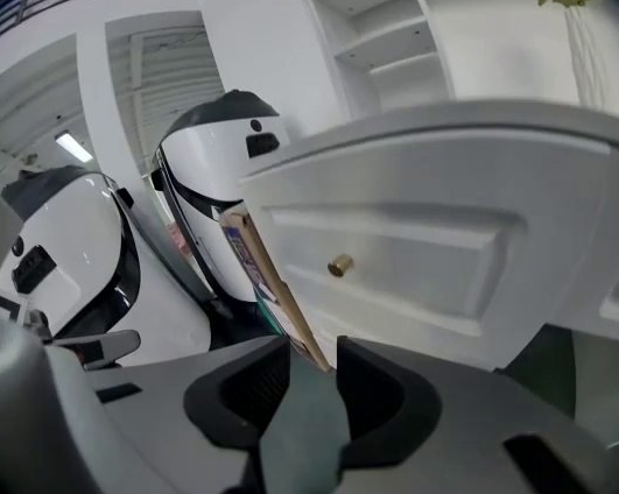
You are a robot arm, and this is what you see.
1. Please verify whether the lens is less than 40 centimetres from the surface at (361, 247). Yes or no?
Yes
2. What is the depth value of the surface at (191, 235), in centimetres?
74.4 centimetres.
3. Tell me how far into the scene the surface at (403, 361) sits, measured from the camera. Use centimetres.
Roughly 6.4 centimetres.
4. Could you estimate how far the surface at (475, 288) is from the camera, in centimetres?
About 10.5 centimetres from the camera.
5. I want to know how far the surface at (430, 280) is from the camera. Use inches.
Roughly 5.2 inches from the viewpoint.
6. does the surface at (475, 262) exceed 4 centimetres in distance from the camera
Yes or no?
Yes
